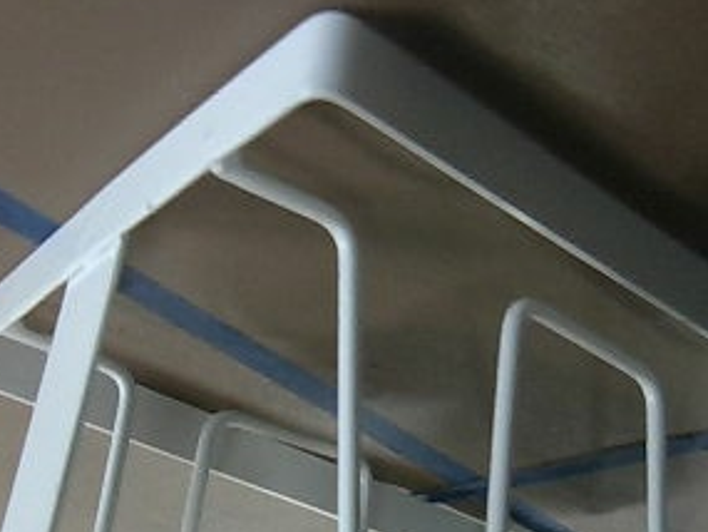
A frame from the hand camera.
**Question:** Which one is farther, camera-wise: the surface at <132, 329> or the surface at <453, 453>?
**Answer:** The surface at <453, 453>

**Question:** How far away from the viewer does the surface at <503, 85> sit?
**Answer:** 6.8 inches

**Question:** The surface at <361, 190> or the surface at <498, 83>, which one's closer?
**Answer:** The surface at <498, 83>

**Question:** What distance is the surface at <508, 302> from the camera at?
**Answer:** 8.8 inches

